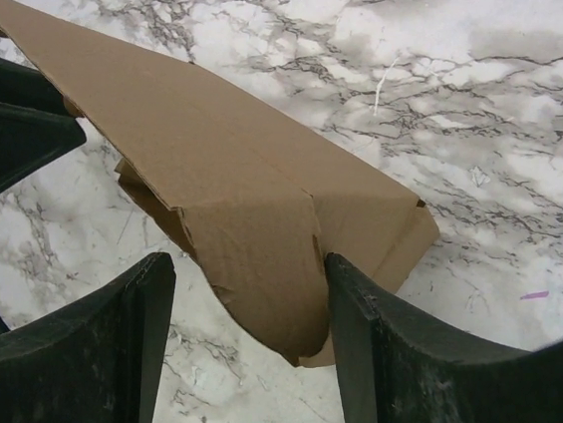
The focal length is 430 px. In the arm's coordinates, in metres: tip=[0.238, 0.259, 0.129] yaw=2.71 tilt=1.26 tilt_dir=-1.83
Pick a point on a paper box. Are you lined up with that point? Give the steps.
Paper box: pixel (261, 198)
Spot straight below the gripper: (351, 302)
Offset right in the picture ≈ 0.018 m (measured parallel to the ground, though from here the point appears left of the landing spot)
Offset up in the picture ≈ 0.013 m
Picture right, in the arm's axes = (cos(yaw), sin(yaw)) = (cos(2.71), sin(2.71)) = (-0.908, 0.418)
Picture up, in the arm's axes = (-sin(yaw), cos(yaw)) = (-0.418, -0.908)
Move = offset right × picture right + offset up × picture up = 0.018 × (-0.908, 0.418) + 0.013 × (-0.418, -0.908) = (-0.022, -0.004) m
New position = tip + move = (0.238, 0.259) + (-0.022, -0.004) = (0.216, 0.255) m
Length of the move = √((-0.022)² + (-0.004)²) = 0.022 m
Lined up (within 0.02 m)? 0.022 ≥ 0.02, so no
